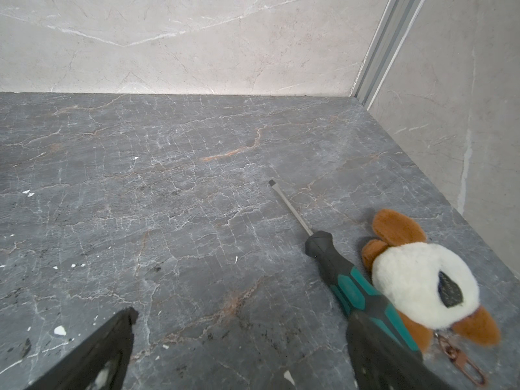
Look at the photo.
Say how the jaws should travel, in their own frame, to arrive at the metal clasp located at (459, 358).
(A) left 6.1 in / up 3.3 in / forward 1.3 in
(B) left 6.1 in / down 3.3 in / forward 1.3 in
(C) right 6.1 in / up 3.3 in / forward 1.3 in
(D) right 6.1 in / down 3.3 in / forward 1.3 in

D

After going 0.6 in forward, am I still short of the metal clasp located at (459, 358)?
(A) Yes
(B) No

A

